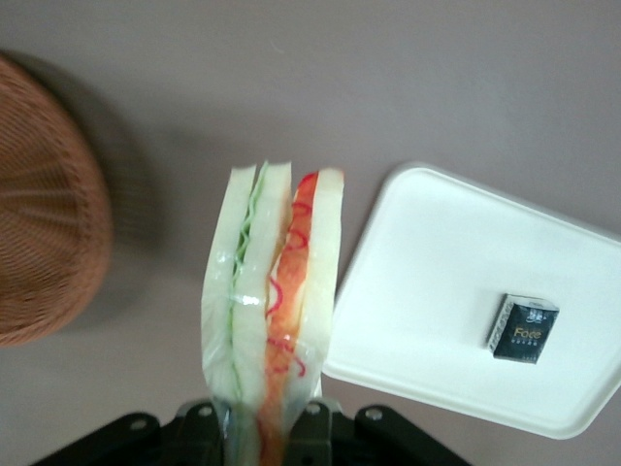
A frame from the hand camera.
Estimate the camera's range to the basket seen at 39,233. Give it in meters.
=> I'd say 0.379 meters.
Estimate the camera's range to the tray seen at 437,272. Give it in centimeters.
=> Roughly 41.7 centimeters from the viewpoint.
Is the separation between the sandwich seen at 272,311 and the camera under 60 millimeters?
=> no
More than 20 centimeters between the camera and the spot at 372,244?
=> yes
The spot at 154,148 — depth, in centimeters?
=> Estimated at 36.8 centimeters.
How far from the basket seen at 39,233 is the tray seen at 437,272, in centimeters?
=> That's roughly 41.9 centimeters.
